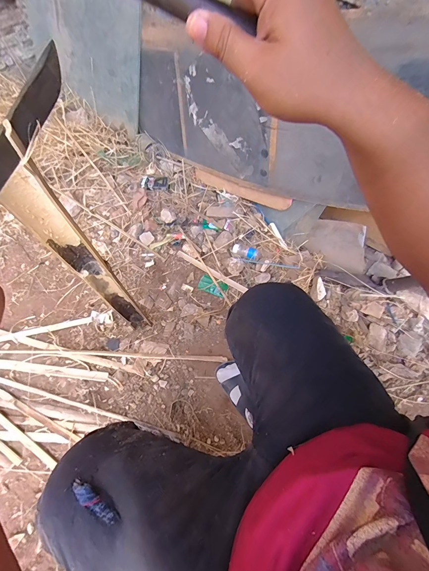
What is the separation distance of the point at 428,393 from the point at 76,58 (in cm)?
194.9

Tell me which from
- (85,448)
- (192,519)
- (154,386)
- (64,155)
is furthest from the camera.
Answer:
(64,155)

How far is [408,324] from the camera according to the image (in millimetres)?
878

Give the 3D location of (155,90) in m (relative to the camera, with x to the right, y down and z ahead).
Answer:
(-0.231, -0.760, 1.090)

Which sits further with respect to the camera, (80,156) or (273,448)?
(80,156)

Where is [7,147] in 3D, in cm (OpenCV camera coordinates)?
(-18.0, -12.0, 24.3)

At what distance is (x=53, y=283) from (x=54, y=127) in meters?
0.759

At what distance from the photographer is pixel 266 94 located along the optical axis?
0.195 metres

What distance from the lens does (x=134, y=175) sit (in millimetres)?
1189

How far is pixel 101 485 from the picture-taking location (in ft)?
1.174

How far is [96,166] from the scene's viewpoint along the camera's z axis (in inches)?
49.08

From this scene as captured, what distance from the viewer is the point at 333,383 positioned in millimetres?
412

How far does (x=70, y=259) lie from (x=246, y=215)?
0.731 meters

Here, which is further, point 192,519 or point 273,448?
point 273,448

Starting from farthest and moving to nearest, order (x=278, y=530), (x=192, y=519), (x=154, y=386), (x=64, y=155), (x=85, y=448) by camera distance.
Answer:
(x=64, y=155), (x=154, y=386), (x=85, y=448), (x=192, y=519), (x=278, y=530)

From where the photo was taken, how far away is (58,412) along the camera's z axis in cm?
78.5

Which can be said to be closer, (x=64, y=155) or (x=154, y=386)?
(x=154, y=386)

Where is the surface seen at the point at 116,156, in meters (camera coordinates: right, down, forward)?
(-0.433, -0.568, 1.231)

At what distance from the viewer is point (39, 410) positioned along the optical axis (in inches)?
31.10

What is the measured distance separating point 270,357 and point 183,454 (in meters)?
0.197

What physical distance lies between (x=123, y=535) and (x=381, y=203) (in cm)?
46.4

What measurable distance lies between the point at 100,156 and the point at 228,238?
2.238ft

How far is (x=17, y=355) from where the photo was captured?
0.866m
